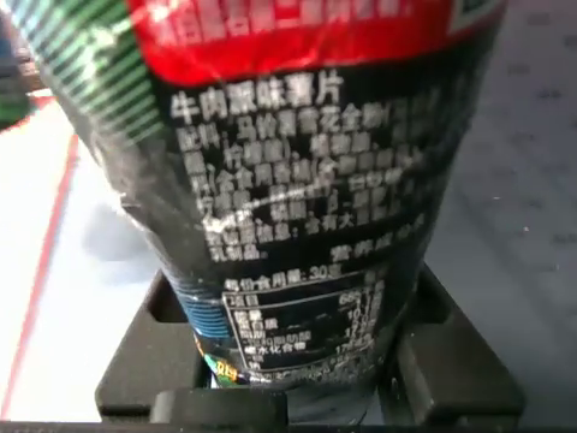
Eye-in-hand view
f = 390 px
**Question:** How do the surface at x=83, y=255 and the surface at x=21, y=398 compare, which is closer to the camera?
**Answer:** the surface at x=21, y=398

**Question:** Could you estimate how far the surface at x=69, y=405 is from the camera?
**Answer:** roughly 20.4 cm

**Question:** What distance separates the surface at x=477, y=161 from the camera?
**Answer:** roughly 22.5 cm

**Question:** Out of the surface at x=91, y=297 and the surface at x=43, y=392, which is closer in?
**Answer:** the surface at x=43, y=392

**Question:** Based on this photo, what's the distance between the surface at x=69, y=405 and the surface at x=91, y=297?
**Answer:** roughly 6.7 cm

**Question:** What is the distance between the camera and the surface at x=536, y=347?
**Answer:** roughly 20.3 cm

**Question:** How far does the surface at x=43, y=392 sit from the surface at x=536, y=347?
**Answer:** roughly 26.4 cm

